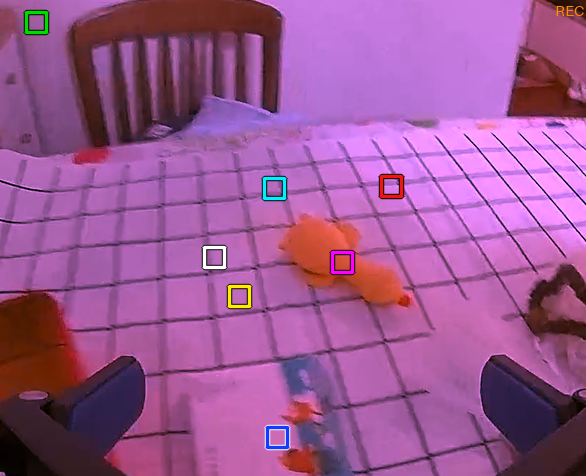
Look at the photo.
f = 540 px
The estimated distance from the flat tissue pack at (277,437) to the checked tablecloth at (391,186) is 30.7cm.
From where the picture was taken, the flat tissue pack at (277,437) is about 29.1cm away.
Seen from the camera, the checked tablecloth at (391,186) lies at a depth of 52.7cm.
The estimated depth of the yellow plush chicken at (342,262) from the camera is 41.0cm.
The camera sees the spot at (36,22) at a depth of 103.0cm.
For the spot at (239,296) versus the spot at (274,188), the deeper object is the spot at (274,188).
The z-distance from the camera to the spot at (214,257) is 44.5cm.
